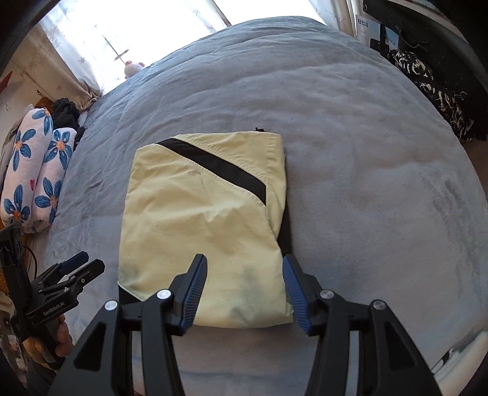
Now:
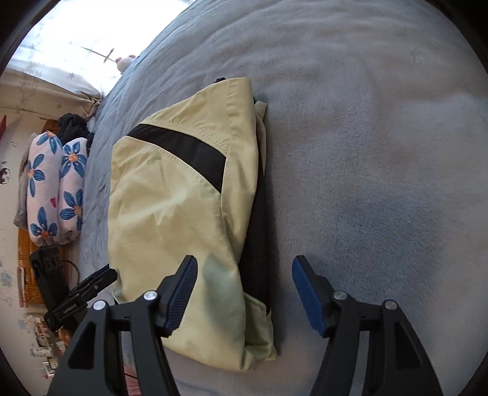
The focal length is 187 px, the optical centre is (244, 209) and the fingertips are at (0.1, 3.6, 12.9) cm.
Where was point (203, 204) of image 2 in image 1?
[258, 210]
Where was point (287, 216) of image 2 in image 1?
[299, 227]
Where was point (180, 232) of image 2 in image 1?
[230, 229]
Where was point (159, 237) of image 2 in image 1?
[205, 232]
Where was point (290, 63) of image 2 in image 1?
[306, 130]
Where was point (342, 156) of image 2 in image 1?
[332, 196]
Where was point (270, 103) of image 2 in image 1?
[288, 155]
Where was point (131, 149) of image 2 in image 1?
[163, 157]
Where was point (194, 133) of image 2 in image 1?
[235, 163]
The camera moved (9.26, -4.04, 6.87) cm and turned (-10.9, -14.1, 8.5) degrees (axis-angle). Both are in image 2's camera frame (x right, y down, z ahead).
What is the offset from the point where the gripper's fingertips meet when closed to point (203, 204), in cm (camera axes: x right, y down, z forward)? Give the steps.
Same point in image 1: (258, 210)
Lens distortion: small
With the camera's turn undone = (258, 210) rotated by (10.9, 14.1, -8.5) degrees = (304, 167)
Parallax in x = 304 - 203 = 101 px
Pixels from centre = 304 - 244 = 60 px
Depth = (focal length * move right - pixels from centre * move ahead) / parallax = (187 * 9.26 - 60 * 6.87) / 101 = (1731.62 - 412.2) / 101 = 1319.42 / 101 = 13.1 cm
Right of the camera = (x - centre x) * depth / focal length = (203 - 244) * 13.1 / 187 = -2.9 cm
Down from the camera = (y - centre y) * depth / focal length = (204 - 209) * 13.1 / 187 = -0.4 cm
Offset = (right, down, depth) - fingertips = (-2.9, -0.4, 13.1) - (0.1, 3.6, 12.9) = (-3.0, -4.0, 0.2) cm
Would closing now pinch that exact spot? no
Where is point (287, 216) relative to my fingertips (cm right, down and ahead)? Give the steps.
Same point in image 1: (299, 227)
Lens distortion: small
With the camera's turn undone = (299, 227) rotated by (10.9, 14.1, -8.5) degrees = (354, 178)
Parallax in x = 354 - 287 = 67 px
Pixels from centre = 354 - 244 = 110 px
Depth = (focal length * move right - pixels from centre * move ahead) / parallax = (187 * 9.26 - 110 * 6.87) / 67 = (1731.62 - 755.7) / 67 = 975.92 / 67 = 14.6 cm
Right of the camera = (x - centre x) * depth / focal length = (287 - 244) * 14.6 / 187 = 3.4 cm
Down from the camera = (y - centre y) * depth / focal length = (216 - 209) * 14.6 / 187 = 0.5 cm
Offset = (right, down, depth) - fingertips = (3.4, 0.5, 14.6) - (0.1, 3.6, 12.9) = (3.3, -3.1, 1.7) cm
Would closing now pinch that exact spot? no
